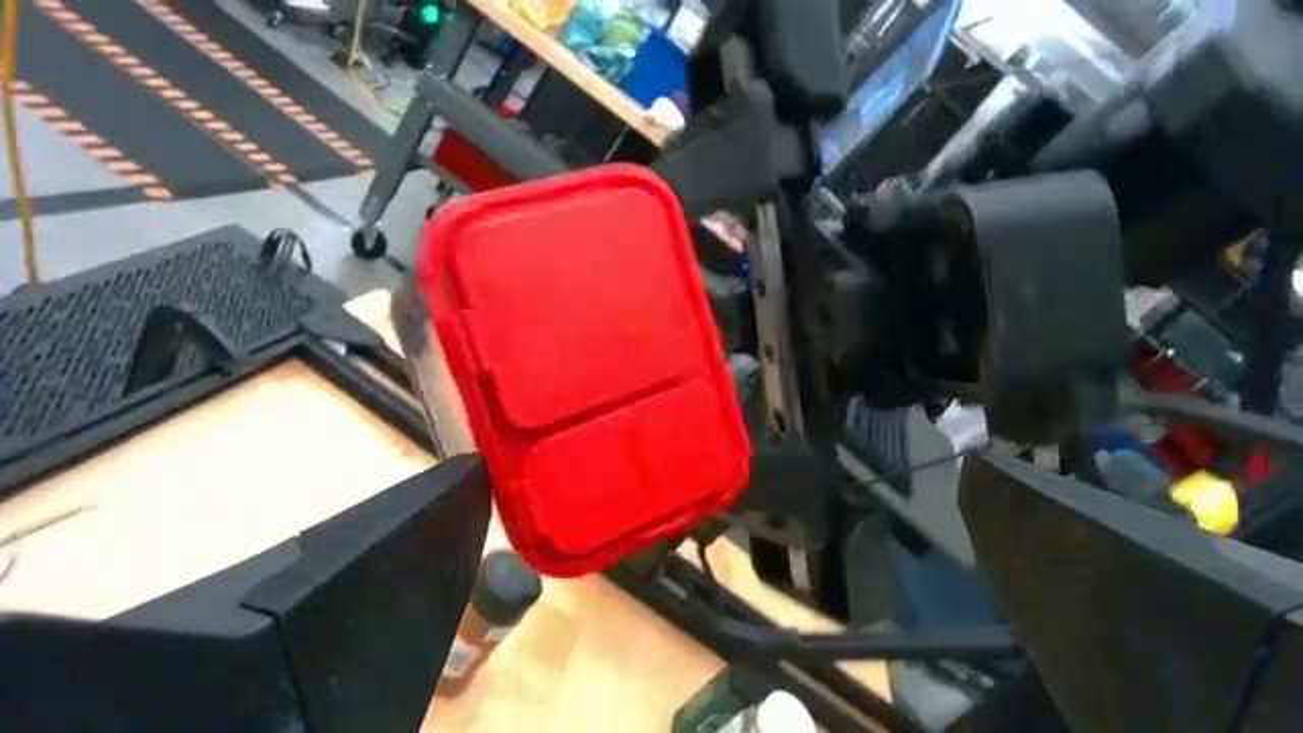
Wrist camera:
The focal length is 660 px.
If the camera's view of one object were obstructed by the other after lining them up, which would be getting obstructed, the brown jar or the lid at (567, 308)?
the brown jar
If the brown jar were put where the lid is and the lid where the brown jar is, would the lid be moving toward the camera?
no
